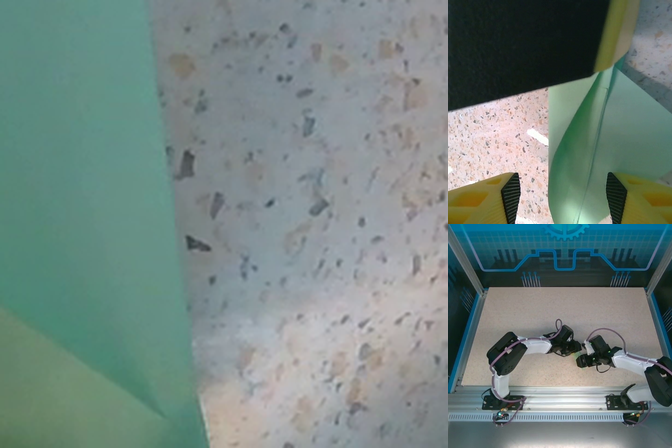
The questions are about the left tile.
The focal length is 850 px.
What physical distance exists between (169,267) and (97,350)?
0.042 ft

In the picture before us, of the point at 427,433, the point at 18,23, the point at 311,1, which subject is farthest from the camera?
the point at 427,433

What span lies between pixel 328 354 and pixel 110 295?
1.67 inches

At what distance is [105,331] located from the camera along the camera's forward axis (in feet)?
0.316

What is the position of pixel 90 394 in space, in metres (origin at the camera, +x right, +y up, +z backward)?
(-0.015, -0.019, -0.097)

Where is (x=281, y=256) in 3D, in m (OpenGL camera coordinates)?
(0.007, -0.004, -0.113)

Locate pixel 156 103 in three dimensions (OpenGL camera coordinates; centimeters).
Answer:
(-0.7, 1.3, -9.3)

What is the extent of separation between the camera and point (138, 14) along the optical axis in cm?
8.9

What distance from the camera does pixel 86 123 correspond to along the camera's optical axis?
0.088 metres

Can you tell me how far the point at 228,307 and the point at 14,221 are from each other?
3.4 centimetres

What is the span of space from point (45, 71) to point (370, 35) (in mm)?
49

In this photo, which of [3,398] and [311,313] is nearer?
[3,398]

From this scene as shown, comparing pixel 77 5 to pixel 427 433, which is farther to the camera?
pixel 427 433

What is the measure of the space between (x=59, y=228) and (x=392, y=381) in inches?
2.77

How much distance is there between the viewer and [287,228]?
11.2 cm

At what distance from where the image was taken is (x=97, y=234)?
92 mm

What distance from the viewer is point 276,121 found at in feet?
0.348

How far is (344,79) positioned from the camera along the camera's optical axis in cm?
11.2

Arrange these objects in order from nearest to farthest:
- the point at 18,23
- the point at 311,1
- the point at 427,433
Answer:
the point at 18,23 → the point at 311,1 → the point at 427,433

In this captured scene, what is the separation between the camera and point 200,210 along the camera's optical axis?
10.2 cm

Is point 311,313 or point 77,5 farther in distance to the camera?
point 311,313

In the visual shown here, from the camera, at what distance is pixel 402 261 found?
0.131 metres
